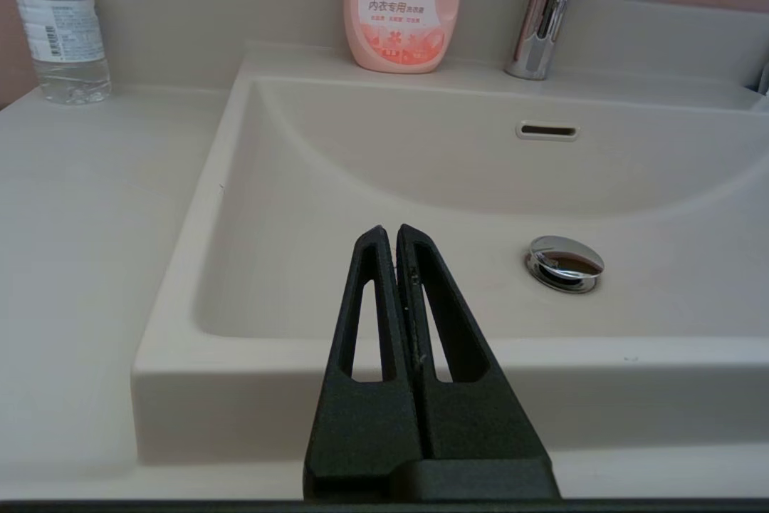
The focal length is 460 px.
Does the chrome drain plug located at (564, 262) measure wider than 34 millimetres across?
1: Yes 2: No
1
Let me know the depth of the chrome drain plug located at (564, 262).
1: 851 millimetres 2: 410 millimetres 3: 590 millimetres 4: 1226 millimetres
2
